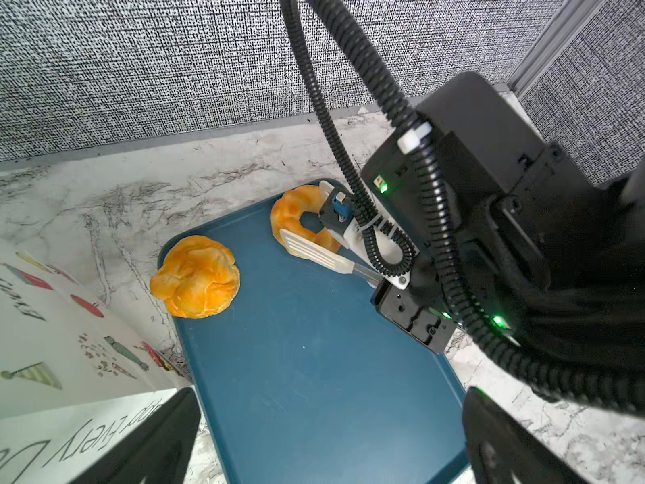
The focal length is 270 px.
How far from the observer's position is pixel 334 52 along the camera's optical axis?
0.417 m

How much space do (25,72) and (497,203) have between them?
49.3 centimetres

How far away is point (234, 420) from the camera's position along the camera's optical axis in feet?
0.945

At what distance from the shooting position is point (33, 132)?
1.225 feet

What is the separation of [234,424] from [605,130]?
28.98 inches

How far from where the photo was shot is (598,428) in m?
0.333

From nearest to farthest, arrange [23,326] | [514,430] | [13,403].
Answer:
[514,430]
[13,403]
[23,326]

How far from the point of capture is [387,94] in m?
0.106

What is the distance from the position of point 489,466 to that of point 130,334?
291 mm

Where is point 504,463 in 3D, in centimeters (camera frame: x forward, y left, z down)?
(6.5, -4.6, 5.2)

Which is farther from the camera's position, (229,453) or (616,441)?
(616,441)

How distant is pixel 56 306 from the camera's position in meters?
0.189

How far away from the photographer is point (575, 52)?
49.6cm

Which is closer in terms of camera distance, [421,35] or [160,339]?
[160,339]

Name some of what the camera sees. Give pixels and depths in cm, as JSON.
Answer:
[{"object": "bag", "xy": [13, 314], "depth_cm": 14.5}, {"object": "round ridged roll", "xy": [198, 276], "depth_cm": 29.2}, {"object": "dark-teal tray", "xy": [306, 356], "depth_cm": 31.8}]

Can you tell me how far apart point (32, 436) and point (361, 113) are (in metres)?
0.510

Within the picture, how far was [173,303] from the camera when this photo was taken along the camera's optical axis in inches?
11.45

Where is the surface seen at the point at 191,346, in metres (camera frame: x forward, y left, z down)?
(0.309, 0.149, 0.112)
